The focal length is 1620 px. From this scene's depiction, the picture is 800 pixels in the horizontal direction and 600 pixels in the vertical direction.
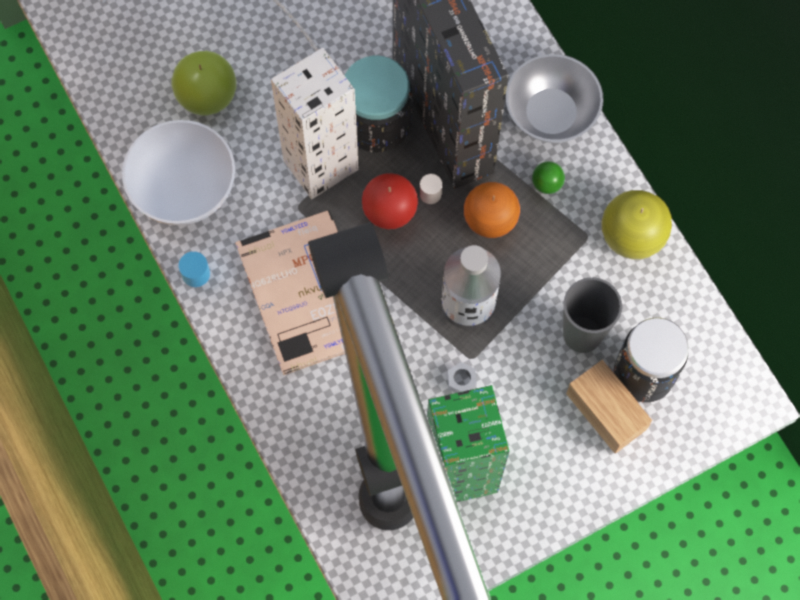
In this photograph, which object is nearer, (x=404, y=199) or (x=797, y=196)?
(x=404, y=199)

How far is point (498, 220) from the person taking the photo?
189.8 centimetres

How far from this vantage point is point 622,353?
5.952 feet

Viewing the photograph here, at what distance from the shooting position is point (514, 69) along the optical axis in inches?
79.68

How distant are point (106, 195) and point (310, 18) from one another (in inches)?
35.29

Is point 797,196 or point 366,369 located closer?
point 366,369

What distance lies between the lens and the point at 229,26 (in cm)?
204.2

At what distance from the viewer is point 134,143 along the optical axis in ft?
6.34

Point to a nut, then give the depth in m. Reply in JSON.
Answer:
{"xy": [458, 370], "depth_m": 1.880}

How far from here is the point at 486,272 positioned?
5.884 ft

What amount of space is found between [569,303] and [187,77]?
1.747 feet

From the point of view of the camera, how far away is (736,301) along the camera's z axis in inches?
101.56

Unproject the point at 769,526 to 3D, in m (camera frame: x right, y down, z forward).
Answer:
(0.604, 0.370, 2.641)

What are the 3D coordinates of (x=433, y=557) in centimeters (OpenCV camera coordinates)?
(2.8, 21.9, 137.4)

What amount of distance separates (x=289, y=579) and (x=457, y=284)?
963mm

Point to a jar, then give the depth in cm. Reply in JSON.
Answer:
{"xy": [380, 102], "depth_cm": 189.3}

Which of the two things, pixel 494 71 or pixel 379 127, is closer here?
pixel 494 71

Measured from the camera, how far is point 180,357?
107.55 inches

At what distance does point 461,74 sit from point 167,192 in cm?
43.3
